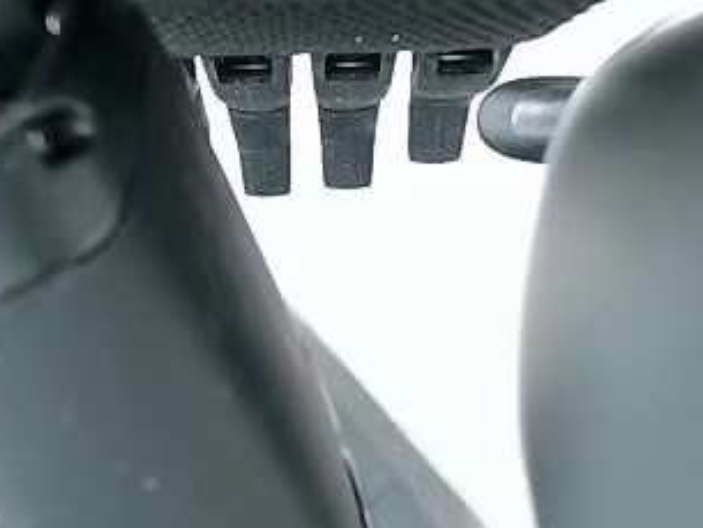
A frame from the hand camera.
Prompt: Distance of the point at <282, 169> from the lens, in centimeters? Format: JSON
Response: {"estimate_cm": 16.1}

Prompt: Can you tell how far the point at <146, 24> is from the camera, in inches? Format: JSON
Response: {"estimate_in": 2.3}

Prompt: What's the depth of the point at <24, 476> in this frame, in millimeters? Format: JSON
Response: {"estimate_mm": 61}

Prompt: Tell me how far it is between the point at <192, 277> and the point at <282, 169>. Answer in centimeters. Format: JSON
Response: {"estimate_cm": 10.1}

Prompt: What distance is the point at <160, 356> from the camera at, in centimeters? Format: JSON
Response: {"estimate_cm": 6.2}

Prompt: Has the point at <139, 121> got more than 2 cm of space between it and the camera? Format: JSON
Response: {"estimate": true}

